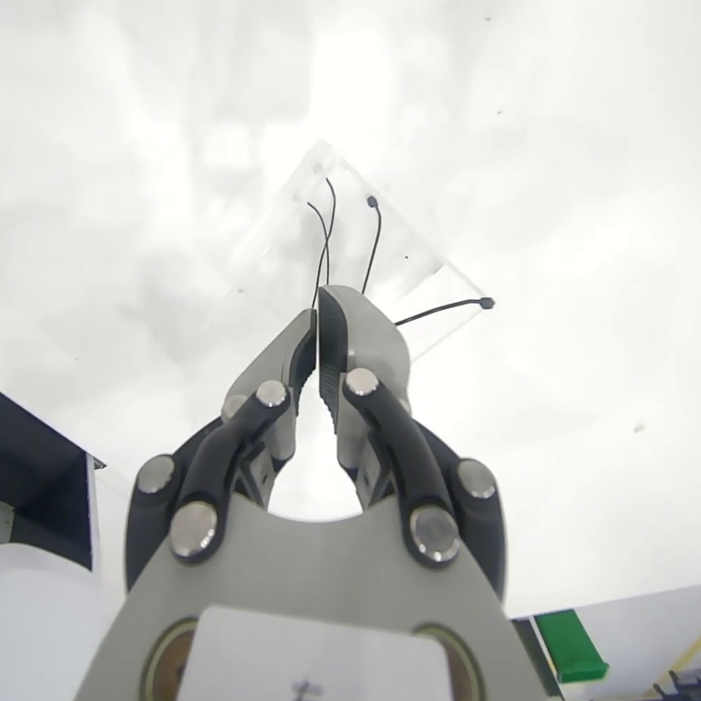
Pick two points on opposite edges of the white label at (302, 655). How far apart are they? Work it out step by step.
Actual size ≈ 3.4 cm
Edges: (190, 655), (445, 655)
Size in the image = 445 − 190 = 255 px
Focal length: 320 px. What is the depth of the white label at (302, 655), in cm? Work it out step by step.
Depth = focal length × actual size ÷ size in the image = 320 × 3.4 ÷ 255 = 4.3 cm
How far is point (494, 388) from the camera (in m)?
0.230
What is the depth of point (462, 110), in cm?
13.8
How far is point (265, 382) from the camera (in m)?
0.088
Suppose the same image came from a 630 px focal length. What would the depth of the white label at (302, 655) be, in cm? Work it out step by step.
Depth = focal length × actual size ÷ size in the image = 630 × 3.4 ÷ 255 = 8.4 cm
